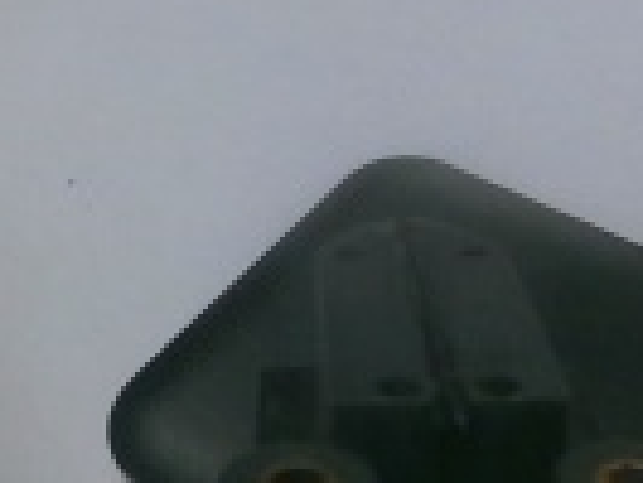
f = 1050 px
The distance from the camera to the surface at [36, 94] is 255 millimetres.
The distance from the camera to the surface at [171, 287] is 206 millimetres.
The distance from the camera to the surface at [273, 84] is 249 millimetres.
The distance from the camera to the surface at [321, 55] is 256 millimetres.
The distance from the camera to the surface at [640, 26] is 252 millimetres.
